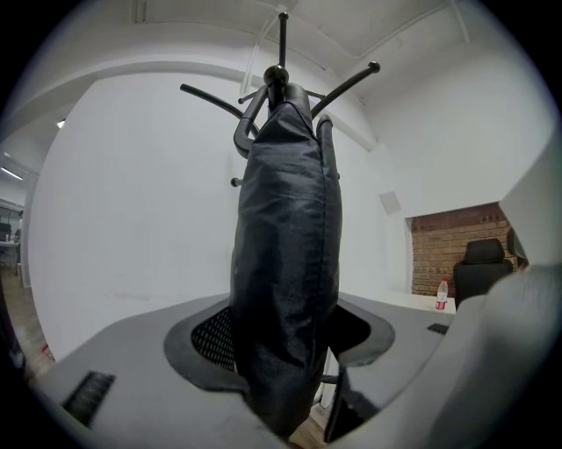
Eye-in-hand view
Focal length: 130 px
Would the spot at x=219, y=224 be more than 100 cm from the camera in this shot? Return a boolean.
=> False
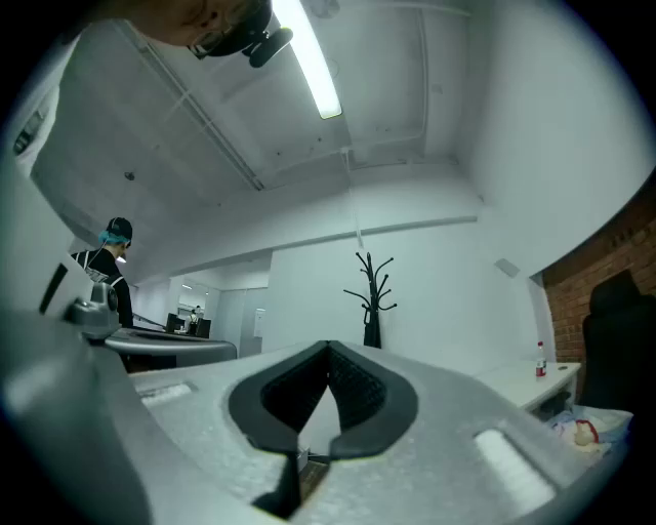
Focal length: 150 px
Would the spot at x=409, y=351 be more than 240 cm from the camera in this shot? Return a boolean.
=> False
